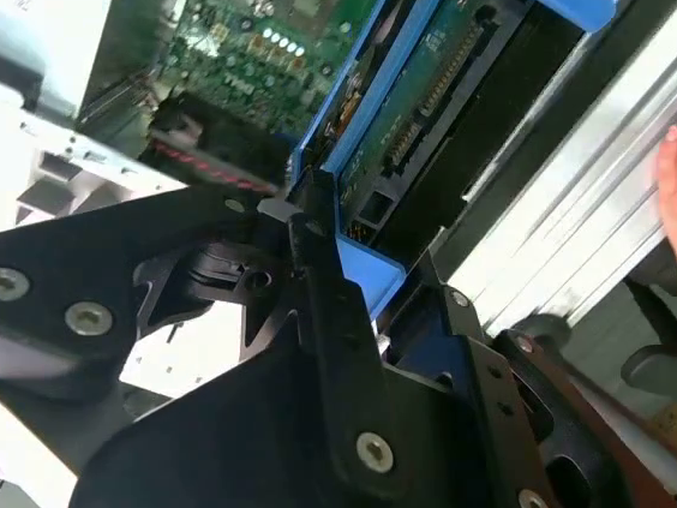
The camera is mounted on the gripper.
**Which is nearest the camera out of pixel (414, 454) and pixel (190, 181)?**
Pixel (414, 454)

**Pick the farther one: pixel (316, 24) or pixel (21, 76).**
Pixel (316, 24)

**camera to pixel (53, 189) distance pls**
46.2 cm

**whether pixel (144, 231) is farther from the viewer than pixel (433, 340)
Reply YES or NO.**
NO

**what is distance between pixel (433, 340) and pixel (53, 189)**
47.0 cm

